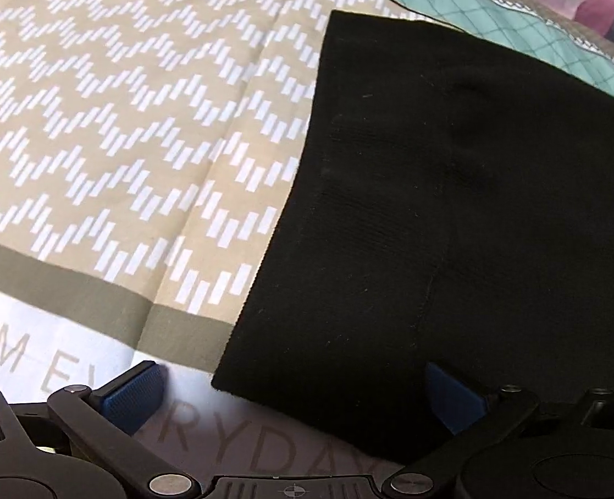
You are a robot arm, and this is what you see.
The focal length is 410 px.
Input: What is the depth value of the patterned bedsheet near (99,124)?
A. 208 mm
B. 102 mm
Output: A
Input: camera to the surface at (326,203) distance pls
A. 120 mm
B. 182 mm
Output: B
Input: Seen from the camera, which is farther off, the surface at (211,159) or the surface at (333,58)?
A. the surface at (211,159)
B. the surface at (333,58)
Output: B
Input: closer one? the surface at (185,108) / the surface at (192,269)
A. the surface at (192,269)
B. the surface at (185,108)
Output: A
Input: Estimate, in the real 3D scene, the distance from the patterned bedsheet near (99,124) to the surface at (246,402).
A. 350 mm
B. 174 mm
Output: B
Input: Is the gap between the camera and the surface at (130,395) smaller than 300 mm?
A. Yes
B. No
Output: A
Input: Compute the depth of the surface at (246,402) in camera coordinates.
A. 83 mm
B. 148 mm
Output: B
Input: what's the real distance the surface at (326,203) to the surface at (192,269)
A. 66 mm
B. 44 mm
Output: A
